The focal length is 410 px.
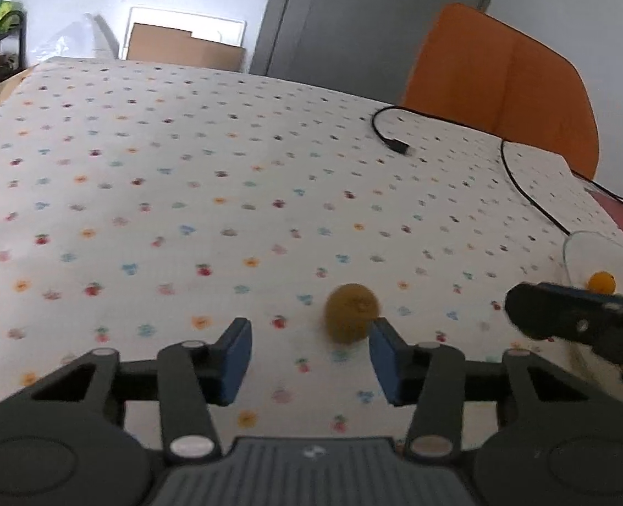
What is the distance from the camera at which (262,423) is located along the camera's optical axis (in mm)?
153

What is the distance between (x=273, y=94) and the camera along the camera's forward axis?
1.268 feet

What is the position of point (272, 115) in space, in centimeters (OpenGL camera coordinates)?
(-3.5, 12.2, -35.0)

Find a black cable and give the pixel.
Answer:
(509, 172)

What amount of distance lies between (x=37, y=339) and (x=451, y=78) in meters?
0.67

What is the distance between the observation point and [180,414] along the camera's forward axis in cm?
7.1

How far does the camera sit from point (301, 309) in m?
0.20

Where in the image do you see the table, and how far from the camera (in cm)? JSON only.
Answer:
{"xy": [151, 192], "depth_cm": 23.3}

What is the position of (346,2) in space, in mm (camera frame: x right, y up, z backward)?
(135, 967, -1373)

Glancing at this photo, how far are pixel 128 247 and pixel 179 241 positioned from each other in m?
0.03

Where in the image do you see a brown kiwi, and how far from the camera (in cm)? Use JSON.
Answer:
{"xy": [351, 313], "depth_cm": 18.4}

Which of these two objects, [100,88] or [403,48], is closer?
[100,88]

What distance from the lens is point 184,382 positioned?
0.08 m

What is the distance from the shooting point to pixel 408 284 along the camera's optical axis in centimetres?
23.9

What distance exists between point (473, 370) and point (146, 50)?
1.61 meters

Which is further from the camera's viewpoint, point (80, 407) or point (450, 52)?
point (450, 52)

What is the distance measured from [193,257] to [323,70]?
61.01 inches

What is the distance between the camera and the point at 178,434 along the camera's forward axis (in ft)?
0.21

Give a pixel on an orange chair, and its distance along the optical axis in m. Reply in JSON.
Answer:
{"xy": [504, 82], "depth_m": 0.672}

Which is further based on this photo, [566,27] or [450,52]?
[566,27]

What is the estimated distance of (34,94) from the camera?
0.28 meters
